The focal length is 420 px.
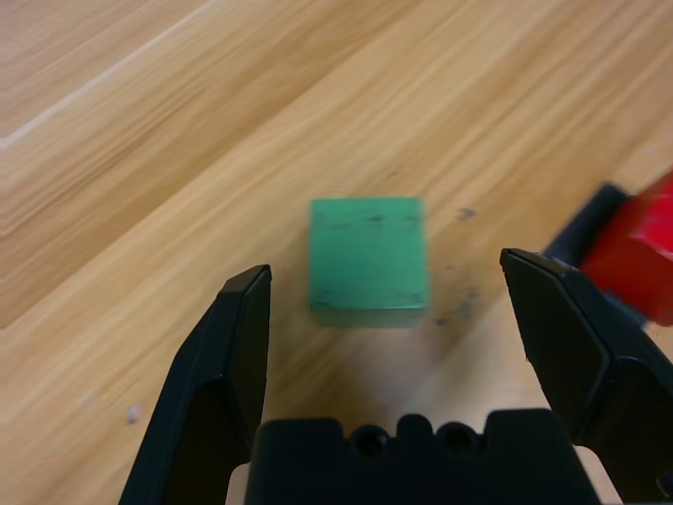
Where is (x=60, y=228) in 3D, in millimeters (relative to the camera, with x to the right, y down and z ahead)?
(-131, -12, 196)

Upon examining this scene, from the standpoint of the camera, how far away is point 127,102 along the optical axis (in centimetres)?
22.0

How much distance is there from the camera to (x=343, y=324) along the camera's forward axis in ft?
0.546

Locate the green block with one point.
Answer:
(368, 259)

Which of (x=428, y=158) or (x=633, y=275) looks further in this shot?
(x=428, y=158)

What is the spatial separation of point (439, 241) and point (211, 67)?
0.154 meters

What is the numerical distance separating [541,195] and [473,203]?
3.3 cm

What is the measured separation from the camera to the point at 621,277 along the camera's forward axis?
0.537 ft

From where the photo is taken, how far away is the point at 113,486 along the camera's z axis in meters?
0.156

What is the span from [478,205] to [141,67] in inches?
7.66

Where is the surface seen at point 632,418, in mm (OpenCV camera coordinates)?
(54, 30, 75)

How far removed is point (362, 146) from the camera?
0.695ft

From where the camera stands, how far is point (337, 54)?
0.231m

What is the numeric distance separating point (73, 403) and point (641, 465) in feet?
0.617

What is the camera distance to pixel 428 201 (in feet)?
0.655

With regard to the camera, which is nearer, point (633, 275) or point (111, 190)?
point (633, 275)

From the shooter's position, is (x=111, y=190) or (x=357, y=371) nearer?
(x=357, y=371)

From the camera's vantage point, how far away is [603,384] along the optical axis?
7.7 cm
